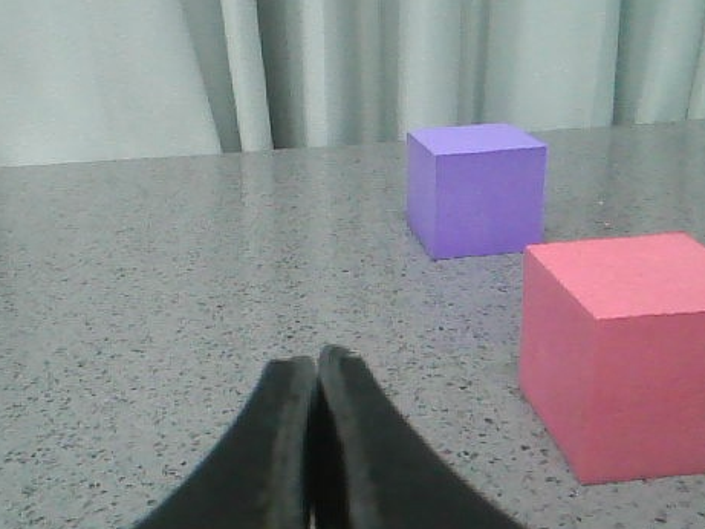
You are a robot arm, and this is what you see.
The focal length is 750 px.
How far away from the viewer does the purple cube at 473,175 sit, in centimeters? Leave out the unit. 39.5
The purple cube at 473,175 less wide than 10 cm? Yes.
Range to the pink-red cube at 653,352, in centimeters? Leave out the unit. 22.3
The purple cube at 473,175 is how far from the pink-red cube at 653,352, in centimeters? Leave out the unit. 18.5
